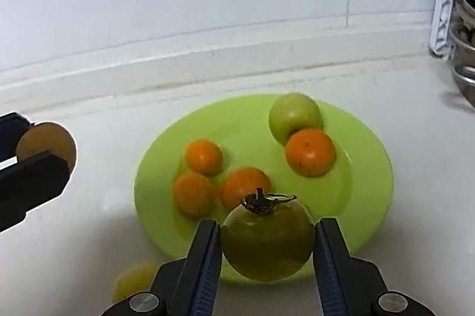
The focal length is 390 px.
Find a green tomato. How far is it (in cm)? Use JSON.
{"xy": [266, 238], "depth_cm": 11.0}
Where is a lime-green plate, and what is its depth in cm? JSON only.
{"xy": [354, 193], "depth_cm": 31.3}
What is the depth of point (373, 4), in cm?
48.1
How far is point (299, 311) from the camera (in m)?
0.243
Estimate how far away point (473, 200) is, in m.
0.308
